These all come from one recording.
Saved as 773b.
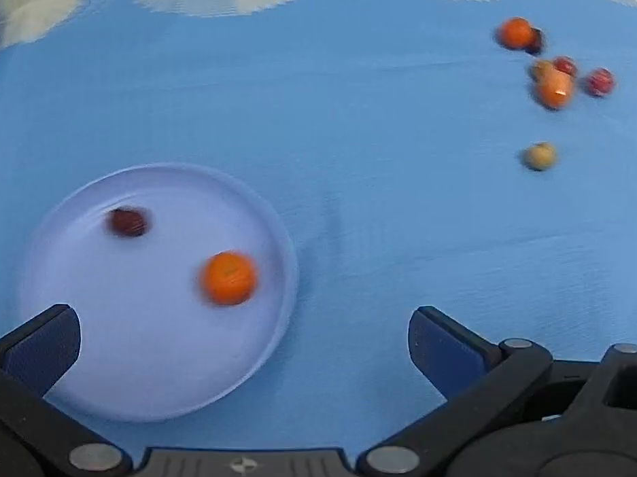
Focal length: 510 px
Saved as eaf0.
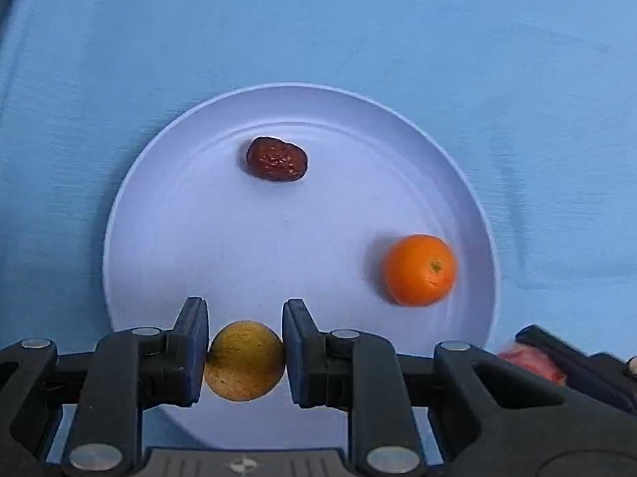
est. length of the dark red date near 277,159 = 0.035 metres
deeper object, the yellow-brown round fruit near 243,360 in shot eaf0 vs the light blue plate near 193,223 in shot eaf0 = the light blue plate
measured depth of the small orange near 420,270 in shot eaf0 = 0.232 metres
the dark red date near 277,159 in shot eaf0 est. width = 0.023 metres
